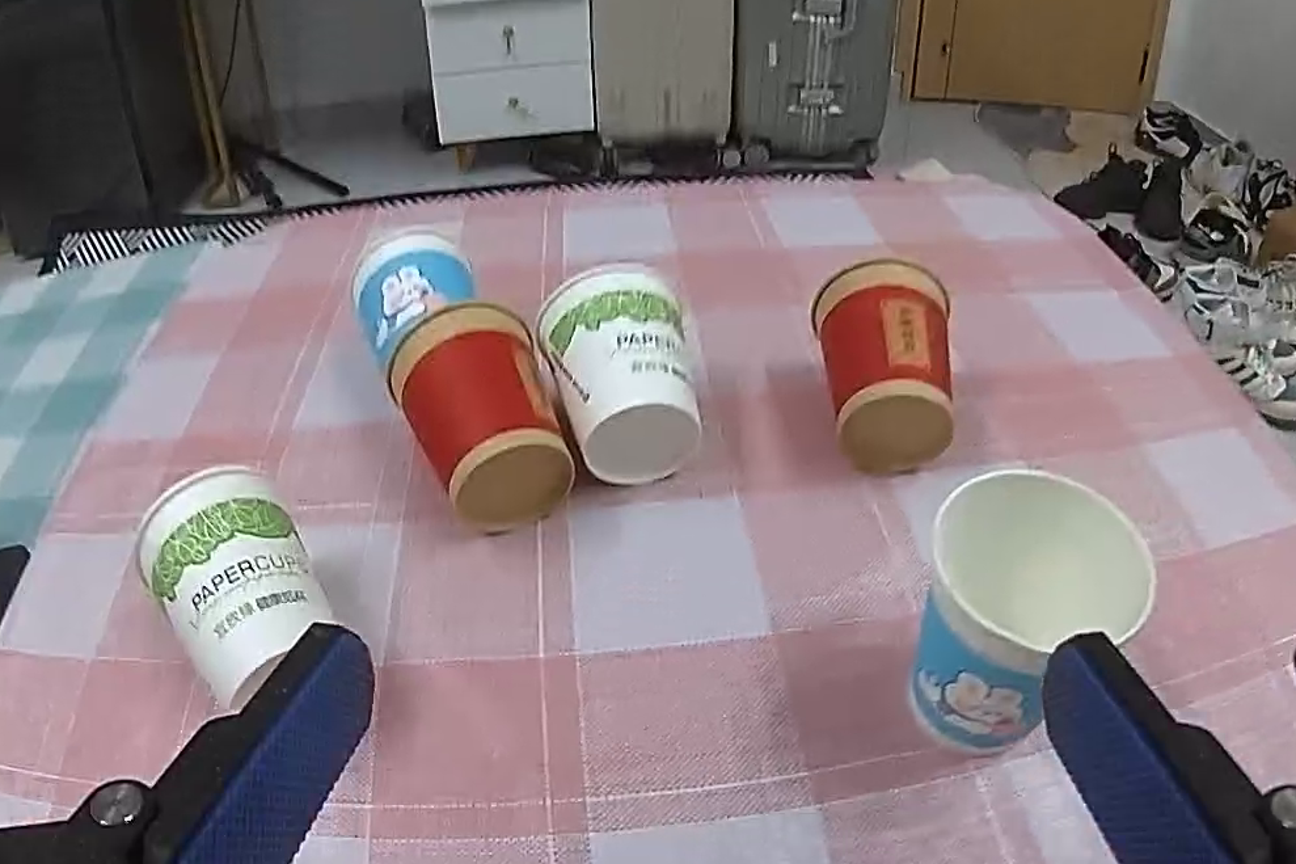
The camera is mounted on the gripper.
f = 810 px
Rotate this image 180 degrees: would the green-print cup at (613, 325) then appear higher than the blue cup at (1037, 561)?
no
Pulling the red cup at (883, 312) to centre it in the picture: is the trailing edge its left or right side?
right
Scanning this photo from top to bottom, which do you reach first, the green-print cup at (613, 325) or the blue cup at (1037, 561)?
the green-print cup
With x growing to the right, is centre_x minus the blue cup at (1037, 561)'s x less than zero?
yes
Packing a shelf left to right in the order shown in the photo, does the green-print cup at (613, 325) go in after or before the blue cup at (1037, 561)?
before
If the green-print cup at (613, 325) were turned to face toward the red cup at (883, 312), which way would it face in the image, left or right?
right
